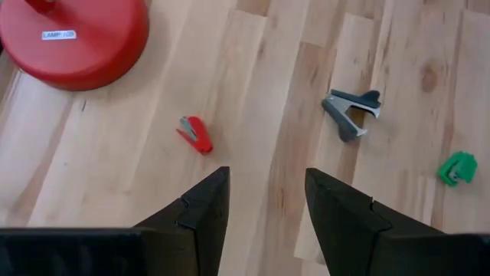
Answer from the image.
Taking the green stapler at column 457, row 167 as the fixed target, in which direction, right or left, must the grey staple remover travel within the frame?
right
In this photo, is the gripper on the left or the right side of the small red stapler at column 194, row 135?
right
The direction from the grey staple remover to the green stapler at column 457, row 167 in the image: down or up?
down
